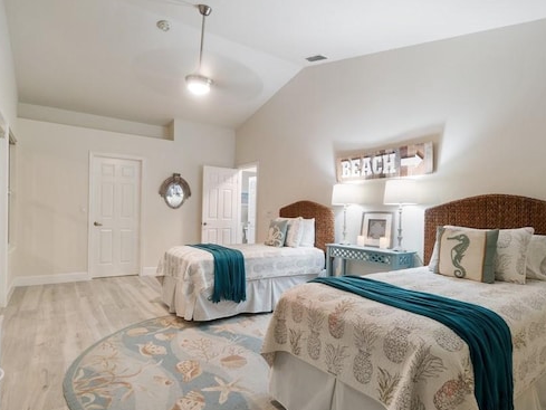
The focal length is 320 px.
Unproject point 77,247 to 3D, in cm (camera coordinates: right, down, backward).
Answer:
(-313, 68, -497)

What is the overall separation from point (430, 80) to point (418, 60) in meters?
0.29

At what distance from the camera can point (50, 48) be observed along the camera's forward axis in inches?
154

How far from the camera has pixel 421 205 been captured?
11.5 feet

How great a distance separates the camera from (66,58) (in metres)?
4.08

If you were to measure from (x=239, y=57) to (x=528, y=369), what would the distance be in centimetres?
429

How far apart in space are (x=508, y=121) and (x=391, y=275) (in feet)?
5.76

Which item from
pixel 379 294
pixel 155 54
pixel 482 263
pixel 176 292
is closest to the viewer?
pixel 379 294

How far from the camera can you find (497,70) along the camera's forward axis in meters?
3.02

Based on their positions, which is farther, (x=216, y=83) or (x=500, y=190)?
(x=216, y=83)

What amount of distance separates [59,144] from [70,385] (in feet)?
13.1

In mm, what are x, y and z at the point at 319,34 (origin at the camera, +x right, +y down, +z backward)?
(486, -1807, -3548)

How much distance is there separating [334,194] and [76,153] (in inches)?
158

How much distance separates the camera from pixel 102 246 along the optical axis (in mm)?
5183

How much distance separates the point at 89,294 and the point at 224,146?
3552 millimetres

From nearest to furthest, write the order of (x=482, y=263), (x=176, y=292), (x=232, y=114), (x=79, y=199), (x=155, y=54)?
1. (x=482, y=263)
2. (x=176, y=292)
3. (x=155, y=54)
4. (x=79, y=199)
5. (x=232, y=114)

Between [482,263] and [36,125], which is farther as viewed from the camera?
[36,125]

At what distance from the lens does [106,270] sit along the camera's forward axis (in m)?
5.22

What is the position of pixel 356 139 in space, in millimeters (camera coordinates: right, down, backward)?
(1042, -822, -4185)

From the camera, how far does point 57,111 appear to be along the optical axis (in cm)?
509

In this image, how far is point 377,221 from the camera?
3.91m

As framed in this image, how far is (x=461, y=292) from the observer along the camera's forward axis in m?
2.08

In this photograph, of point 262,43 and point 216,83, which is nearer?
point 262,43
